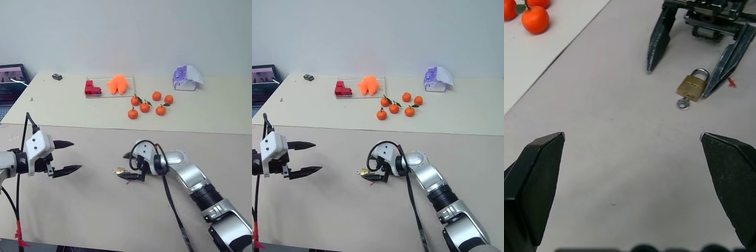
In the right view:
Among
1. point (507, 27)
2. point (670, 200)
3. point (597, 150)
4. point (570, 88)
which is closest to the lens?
point (670, 200)

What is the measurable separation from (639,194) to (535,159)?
123 mm

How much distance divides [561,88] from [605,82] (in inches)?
2.20

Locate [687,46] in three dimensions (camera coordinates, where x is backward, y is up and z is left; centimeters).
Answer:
(-25.5, 9.7, -7.0)

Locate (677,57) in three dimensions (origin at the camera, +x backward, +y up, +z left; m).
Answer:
(-0.249, 0.081, -0.056)

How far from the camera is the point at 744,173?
7.5cm

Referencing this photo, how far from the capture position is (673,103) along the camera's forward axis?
22.0 cm

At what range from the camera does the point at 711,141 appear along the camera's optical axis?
3.92 inches

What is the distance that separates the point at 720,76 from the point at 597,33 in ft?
0.595

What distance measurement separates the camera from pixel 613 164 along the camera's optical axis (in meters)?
0.192

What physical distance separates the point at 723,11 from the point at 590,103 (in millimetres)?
161

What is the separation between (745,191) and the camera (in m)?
0.074

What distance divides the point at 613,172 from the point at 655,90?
102 millimetres

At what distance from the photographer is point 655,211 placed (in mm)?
162

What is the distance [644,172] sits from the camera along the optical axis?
0.184 metres

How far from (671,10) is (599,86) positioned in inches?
4.56

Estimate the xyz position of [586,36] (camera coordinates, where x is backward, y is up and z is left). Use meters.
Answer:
(-0.295, 0.130, 0.064)

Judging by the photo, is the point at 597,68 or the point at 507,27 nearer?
the point at 597,68

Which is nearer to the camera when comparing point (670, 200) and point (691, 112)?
point (670, 200)

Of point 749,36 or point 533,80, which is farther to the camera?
point 533,80

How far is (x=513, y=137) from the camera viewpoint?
223 mm

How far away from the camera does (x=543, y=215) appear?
0.232ft

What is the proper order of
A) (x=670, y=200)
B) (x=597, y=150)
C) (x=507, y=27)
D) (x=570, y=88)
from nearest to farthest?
(x=670, y=200) < (x=597, y=150) < (x=570, y=88) < (x=507, y=27)
